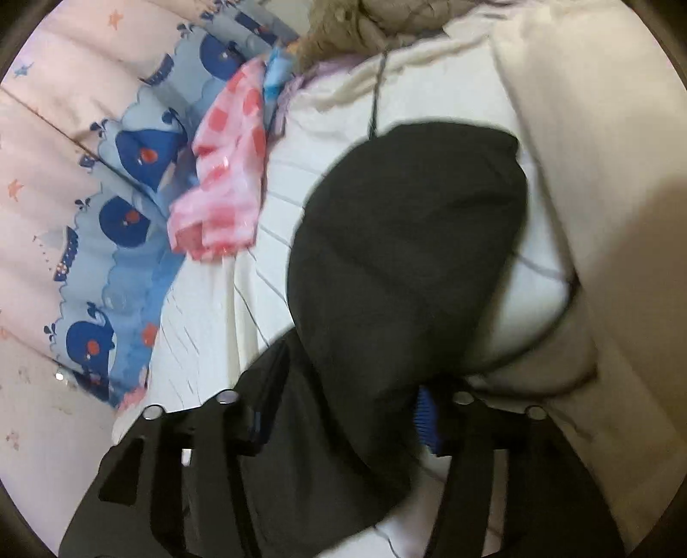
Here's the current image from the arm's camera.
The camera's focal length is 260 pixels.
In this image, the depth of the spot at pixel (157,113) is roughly 64.6 centimetres.
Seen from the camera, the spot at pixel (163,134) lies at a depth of 67.5 centimetres.
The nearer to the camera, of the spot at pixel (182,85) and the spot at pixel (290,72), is the spot at pixel (290,72).
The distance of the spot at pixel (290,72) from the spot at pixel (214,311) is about 66.0 centimetres.
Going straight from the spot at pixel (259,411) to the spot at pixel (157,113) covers 108.7 centimetres.
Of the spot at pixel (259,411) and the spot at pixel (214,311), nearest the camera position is the spot at pixel (259,411).
